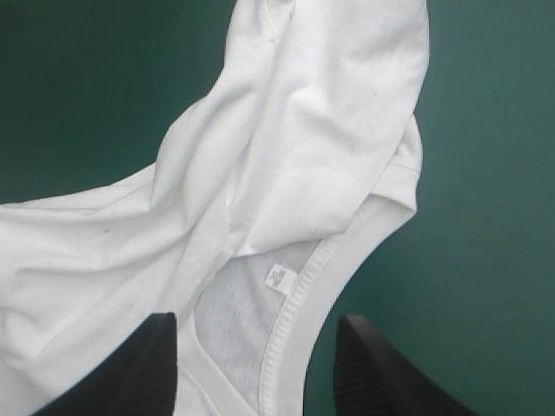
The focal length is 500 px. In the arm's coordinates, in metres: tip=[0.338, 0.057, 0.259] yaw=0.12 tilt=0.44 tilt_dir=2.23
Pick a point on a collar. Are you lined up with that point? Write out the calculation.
Collar: pixel (302, 303)
Spot straight below the gripper: (320, 278)
Error right in the image ≈ -0.010 m
Error up in the image ≈ -0.015 m
Image right, in the arm's axes = (cos(yaw), sin(yaw)) = (cos(0.12), sin(0.12)) = (0.993, 0.120)
Image up, in the arm's axes = (-sin(yaw), cos(yaw)) = (-0.120, 0.993)
Move = error right × image right + error up × image up = -0.010 × (0.993, 0.120) + (-0.015) × (-0.120, 0.993) = (-0.008, -0.016) m
Target = tip + move = (0.338, 0.057) + (-0.008, -0.016) = (0.330, 0.041) m
Length of the move = √((-0.008)² + (-0.016)²) = 0.018 m
Lined up (within 0.02 m)? 0.018 < 0.02, so yes
